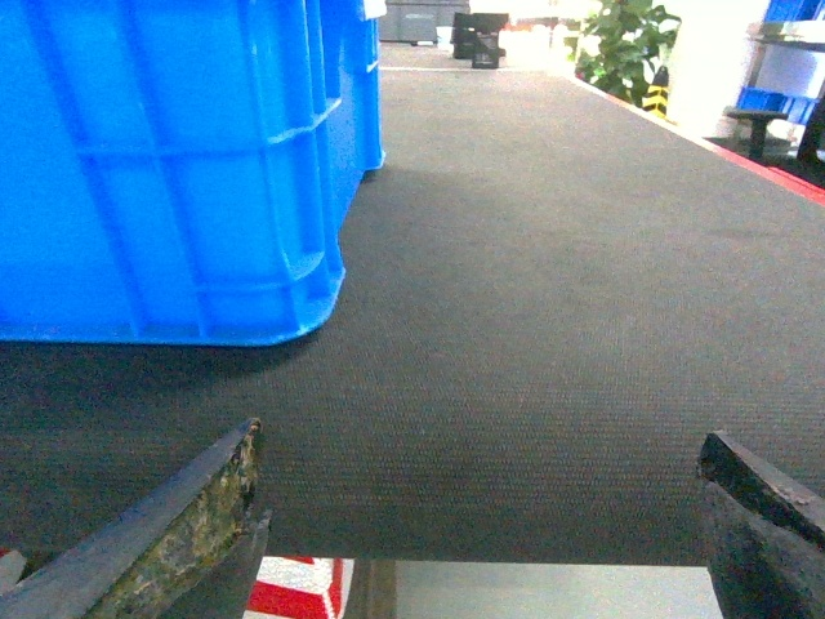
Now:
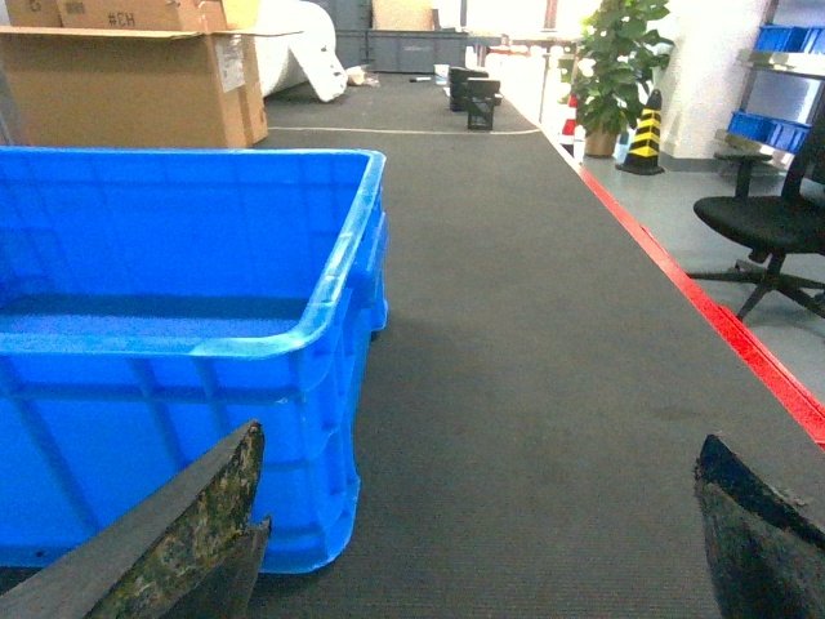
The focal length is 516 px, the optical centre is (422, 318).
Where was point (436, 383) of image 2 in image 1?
[442, 207]
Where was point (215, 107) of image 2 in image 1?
hidden
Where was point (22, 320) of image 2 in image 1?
out of view
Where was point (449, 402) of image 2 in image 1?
[457, 219]
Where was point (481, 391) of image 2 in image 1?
[493, 212]
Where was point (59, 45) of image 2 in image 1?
out of view
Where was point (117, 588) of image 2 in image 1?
on the gripper
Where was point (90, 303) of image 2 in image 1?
hidden
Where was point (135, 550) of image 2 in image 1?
on the gripper
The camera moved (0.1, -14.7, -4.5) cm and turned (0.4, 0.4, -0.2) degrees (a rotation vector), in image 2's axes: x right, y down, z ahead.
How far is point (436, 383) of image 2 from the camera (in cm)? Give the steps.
Match in image 1: (442, 207)
Lens distortion: small
With the camera's turn undone = (442, 207) rotated by (-0.4, -0.4, 0.2) degrees = (439, 211)
Shift in y = 211 − 383 = -172 px
Pixels from centre = 211 − 318 = -107 px
Depth = (focal length × move down − pixels from centre × move ahead) ÷ shift = (516 × (-14.7) − (-107) × (-4.5)) ÷ (-172) = (-7585.2 − 481.5) ÷ (-172) = -8066.7 ÷ (-172) = 46.9 cm
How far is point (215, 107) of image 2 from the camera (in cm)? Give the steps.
Match in image 1: hidden, so can't triangulate
Estimated depth ≈ 107.9 cm
